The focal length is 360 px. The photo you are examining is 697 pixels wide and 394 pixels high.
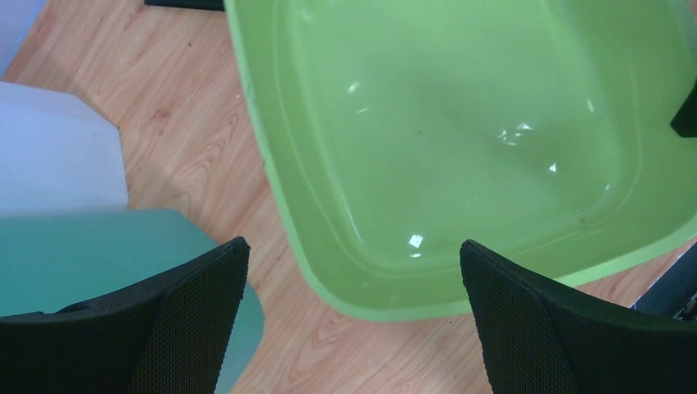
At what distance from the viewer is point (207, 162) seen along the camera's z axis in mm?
378

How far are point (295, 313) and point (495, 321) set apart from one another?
0.266 metres

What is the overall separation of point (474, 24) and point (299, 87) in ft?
0.528

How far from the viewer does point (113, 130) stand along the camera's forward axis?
40.4 cm

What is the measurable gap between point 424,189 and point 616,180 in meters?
0.142

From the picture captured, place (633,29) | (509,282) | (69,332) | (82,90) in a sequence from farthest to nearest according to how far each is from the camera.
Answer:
(82,90) > (633,29) > (509,282) > (69,332)

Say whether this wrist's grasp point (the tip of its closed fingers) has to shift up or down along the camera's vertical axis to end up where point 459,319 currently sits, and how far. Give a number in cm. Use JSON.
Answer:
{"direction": "down", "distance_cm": 8.5}

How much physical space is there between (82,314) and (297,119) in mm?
266

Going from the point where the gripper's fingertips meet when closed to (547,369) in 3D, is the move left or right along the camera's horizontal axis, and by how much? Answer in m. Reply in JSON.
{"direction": "right", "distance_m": 0.045}

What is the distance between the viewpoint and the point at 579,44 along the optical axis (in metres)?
0.270

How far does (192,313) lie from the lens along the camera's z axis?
0.322 feet

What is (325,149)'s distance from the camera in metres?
0.328

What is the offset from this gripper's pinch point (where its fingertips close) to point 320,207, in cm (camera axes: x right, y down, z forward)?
(-2.9, -1.3, 15.9)

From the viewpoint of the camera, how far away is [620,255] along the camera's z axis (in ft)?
0.676

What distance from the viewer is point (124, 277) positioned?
0.269 meters

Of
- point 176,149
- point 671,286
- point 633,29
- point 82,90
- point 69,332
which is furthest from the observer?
point 82,90

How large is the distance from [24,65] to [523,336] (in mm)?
629

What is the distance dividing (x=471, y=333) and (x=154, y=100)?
40.9 centimetres

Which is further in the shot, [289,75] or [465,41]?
[289,75]

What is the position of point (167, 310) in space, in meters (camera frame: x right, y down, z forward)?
(-0.045, 0.027, 0.085)

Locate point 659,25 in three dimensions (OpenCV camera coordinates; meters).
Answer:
(0.185, -0.106, 0.213)

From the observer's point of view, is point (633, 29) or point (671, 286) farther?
point (671, 286)

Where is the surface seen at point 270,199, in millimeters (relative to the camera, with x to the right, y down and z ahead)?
(-85, -2, 358)

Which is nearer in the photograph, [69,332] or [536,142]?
[69,332]

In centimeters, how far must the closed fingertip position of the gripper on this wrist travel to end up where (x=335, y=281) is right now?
12.4

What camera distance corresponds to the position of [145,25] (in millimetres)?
405

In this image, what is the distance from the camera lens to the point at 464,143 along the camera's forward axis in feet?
0.976
